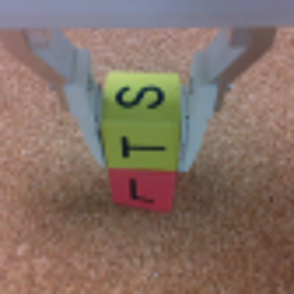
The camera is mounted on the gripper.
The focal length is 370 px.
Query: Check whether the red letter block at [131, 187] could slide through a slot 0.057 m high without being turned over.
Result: Yep.
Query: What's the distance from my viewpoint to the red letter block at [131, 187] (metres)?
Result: 0.194 m.
